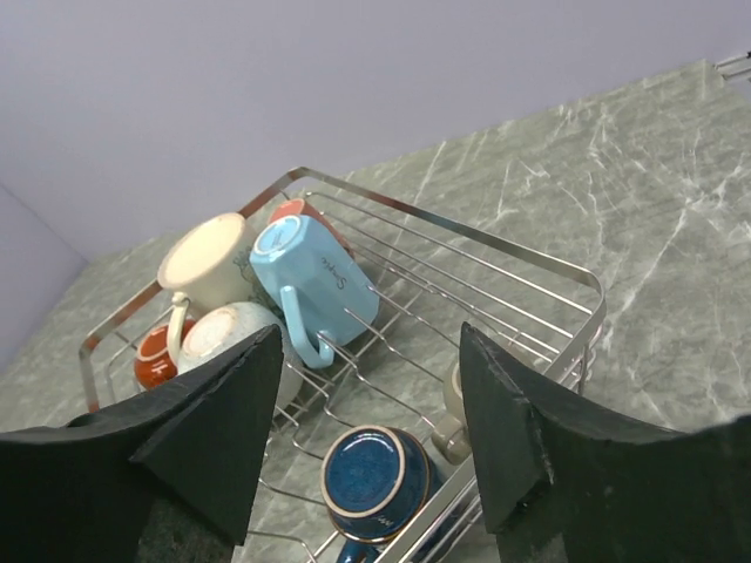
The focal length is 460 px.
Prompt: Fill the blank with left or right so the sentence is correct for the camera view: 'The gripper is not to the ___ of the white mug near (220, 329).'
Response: left

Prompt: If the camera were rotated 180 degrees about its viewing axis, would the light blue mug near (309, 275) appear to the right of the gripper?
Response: yes

